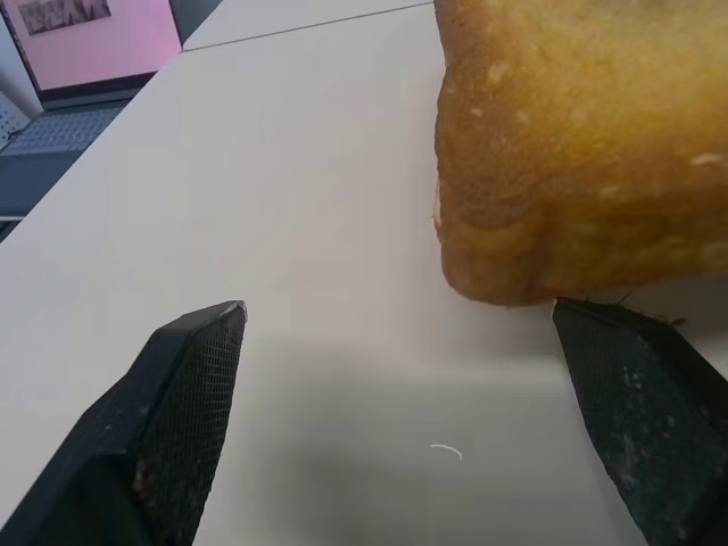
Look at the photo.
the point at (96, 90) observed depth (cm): 75.4
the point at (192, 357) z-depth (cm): 7.2
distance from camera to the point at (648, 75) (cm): 7.8
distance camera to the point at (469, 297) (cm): 9.8
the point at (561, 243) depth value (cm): 7.7
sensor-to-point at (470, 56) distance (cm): 9.6
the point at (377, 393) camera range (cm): 10.7
